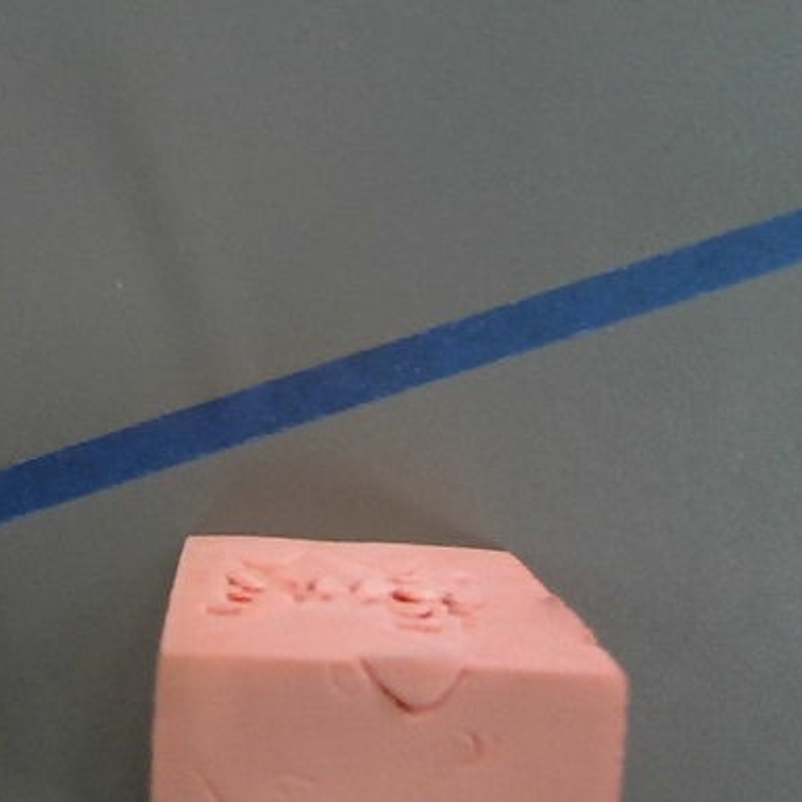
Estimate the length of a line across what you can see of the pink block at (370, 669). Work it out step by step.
Actual size ≈ 6.0 cm
Endpoints: (159, 669), (619, 669)
Size in pixels = 619 − 159 = 460 px
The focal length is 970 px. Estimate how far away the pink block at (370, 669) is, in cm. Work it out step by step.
Depth = focal length × actual size ÷ size in pixels = 970 × 6.0 ÷ 460 = 12.7 cm
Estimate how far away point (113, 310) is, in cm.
18.1
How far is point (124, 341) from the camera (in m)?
0.181
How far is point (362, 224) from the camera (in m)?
0.182
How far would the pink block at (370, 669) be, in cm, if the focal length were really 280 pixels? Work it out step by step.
Depth = focal length × actual size ÷ size in pixels = 280 × 6.0 ÷ 460 = 3.7 cm
